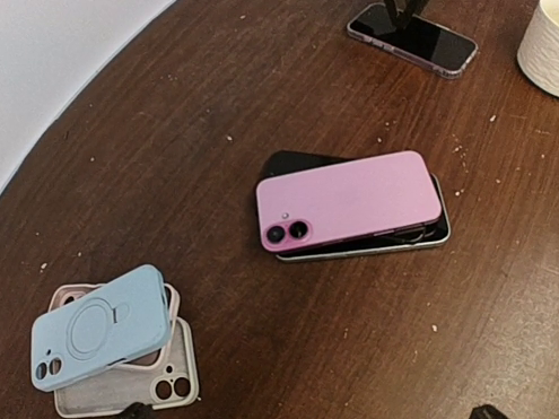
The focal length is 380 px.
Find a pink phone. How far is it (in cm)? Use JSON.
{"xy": [384, 194], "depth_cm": 30.0}
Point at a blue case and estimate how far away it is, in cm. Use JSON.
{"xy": [119, 324], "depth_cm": 27.1}
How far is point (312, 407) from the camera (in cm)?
26.7
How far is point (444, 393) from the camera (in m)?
0.257
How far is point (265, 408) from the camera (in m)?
0.270
